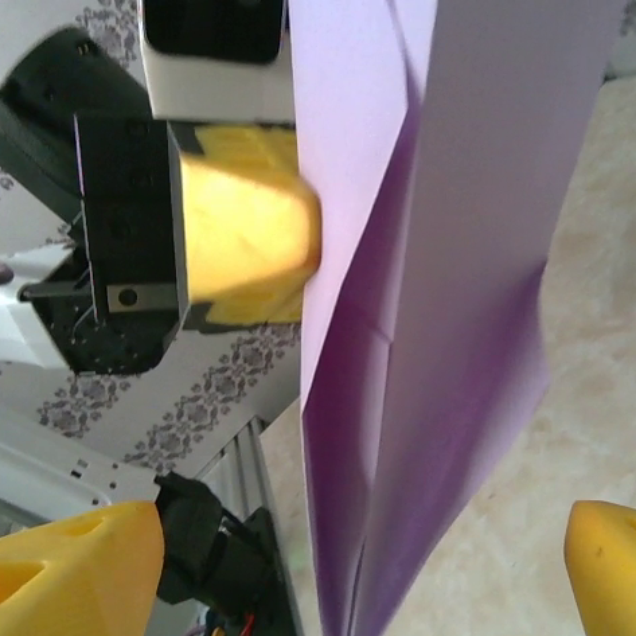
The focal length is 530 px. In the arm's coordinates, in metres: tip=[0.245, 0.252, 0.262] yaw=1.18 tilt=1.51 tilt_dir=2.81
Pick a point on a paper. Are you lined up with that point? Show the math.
Paper: pixel (420, 151)
Spot straight below the gripper: (381, 540)
Error right in the image ≈ 0.046 m
Error up in the image ≈ 0.012 m
Image right, in the arm's axes = (cos(yaw), sin(yaw)) = (cos(1.18), sin(1.18)) = (0.381, 0.925)
Image up, in the arm's axes = (-sin(yaw), cos(yaw)) = (-0.925, 0.381)
Move = error right × image right + error up × image up = 0.046 × (0.381, 0.925) + 0.012 × (-0.925, 0.381) = (0.006, 0.047) m
Goal = tip + move = (0.245, 0.252) + (0.006, 0.047) = (0.251, 0.299) m
Distance to move = √(0.006² + 0.047²) = 0.047 m
Lined up (within 0.02 m)? 0.047 ≥ 0.02, so no
